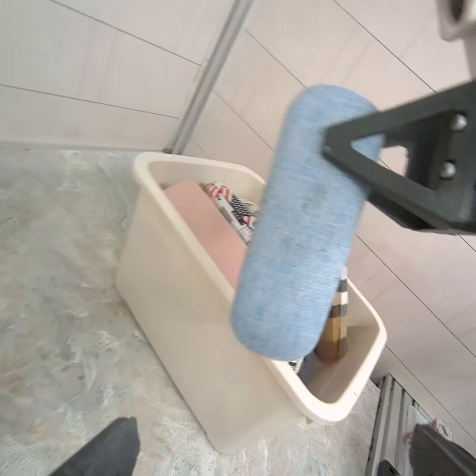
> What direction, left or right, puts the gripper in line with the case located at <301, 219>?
right
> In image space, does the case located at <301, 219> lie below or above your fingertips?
above
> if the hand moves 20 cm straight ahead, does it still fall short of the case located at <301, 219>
no
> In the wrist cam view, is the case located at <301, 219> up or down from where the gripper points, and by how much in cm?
up by 3.2
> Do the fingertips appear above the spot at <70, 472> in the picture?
yes
